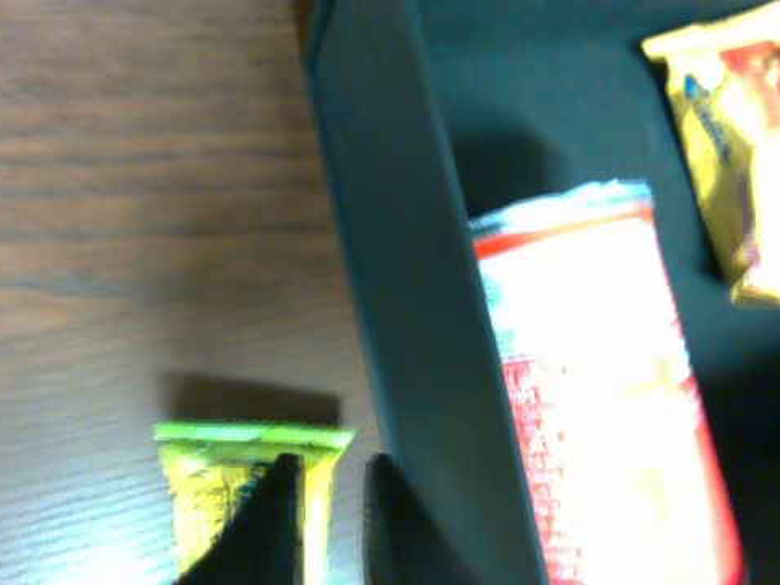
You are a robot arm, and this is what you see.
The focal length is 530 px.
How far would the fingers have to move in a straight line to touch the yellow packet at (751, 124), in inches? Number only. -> 7.7
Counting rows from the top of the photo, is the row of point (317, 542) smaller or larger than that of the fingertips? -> larger
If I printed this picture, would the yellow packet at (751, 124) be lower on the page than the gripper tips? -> no
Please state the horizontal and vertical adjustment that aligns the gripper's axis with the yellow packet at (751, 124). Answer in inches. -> right 5.8; up 1.8
